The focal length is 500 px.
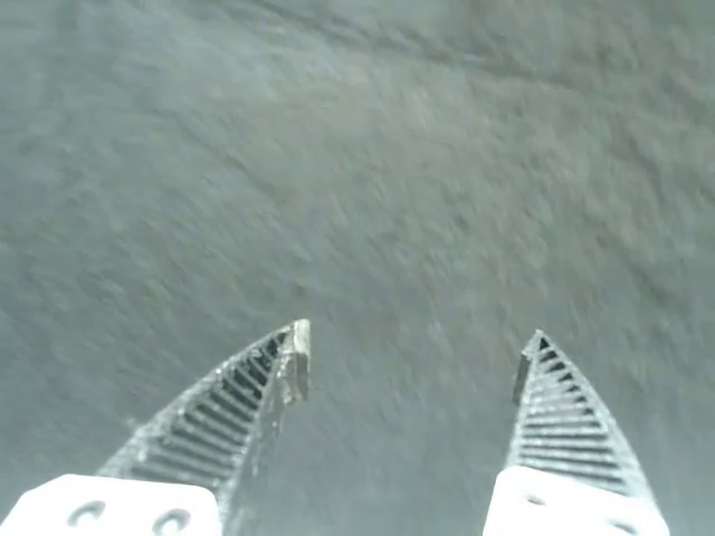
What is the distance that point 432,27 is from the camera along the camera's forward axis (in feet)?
0.651

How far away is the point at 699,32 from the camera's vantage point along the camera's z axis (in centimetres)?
20.6

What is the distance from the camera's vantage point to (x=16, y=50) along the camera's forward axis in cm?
18.2

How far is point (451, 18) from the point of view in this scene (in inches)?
7.88

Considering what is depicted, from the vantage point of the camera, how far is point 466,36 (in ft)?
0.650
